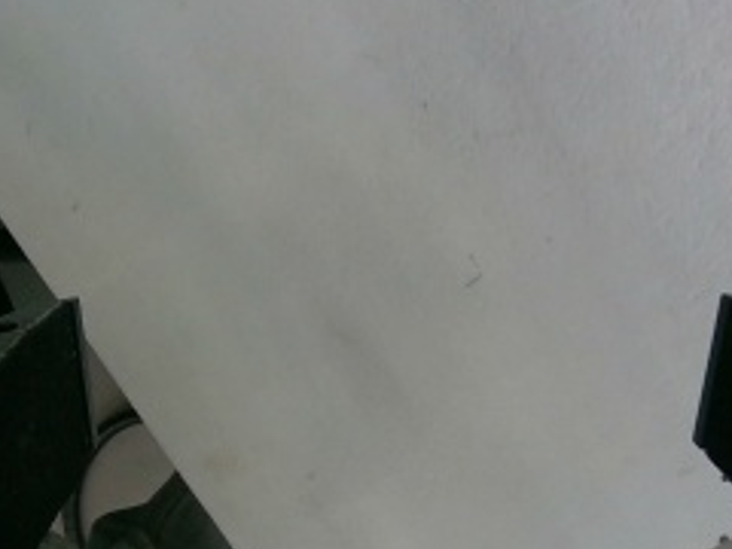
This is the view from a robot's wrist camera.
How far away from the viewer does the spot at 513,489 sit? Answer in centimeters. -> 18.9 cm.
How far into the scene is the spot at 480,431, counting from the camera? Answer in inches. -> 7.3 in.
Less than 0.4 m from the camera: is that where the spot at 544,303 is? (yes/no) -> Yes.
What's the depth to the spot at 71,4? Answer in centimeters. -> 16.8 cm.
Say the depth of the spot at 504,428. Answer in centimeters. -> 18.6 cm.
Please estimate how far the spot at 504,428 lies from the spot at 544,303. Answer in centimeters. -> 3.7 cm.
